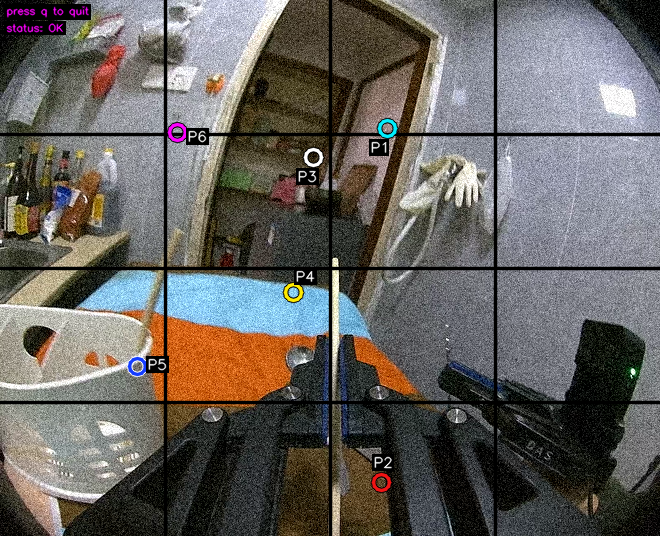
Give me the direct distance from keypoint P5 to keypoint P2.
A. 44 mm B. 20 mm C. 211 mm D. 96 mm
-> C.
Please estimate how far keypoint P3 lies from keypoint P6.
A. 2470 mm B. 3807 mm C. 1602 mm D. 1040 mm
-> C.
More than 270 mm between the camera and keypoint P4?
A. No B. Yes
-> B.
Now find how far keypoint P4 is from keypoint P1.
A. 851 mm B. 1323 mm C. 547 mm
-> B.
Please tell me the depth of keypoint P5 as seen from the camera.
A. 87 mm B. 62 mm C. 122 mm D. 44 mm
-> A.
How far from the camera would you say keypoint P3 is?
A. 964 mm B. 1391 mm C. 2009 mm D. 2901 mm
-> C.
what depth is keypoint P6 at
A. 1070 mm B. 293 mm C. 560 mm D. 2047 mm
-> C.
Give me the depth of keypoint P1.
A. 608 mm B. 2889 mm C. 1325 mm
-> C.
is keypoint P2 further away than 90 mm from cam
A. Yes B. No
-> A.
